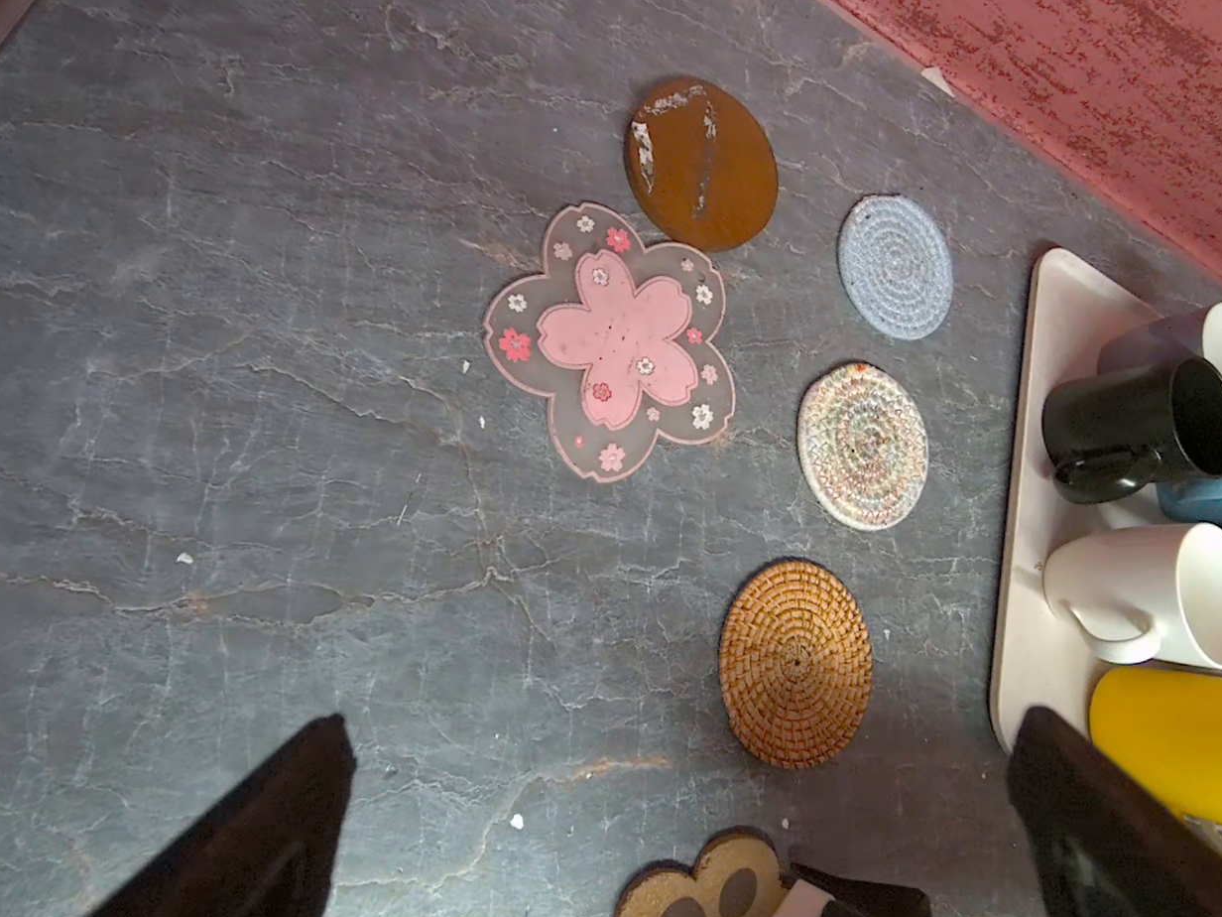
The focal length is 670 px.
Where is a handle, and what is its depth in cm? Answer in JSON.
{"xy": [1095, 477], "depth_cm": 48.2}
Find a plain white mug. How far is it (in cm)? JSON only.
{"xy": [1155, 592], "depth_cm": 41.3}
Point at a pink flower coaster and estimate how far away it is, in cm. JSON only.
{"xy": [599, 332], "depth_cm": 39.3}
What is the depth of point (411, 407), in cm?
34.2
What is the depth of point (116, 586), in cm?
27.9
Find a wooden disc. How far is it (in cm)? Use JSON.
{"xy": [704, 180], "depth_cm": 43.8}
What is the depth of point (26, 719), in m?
0.260
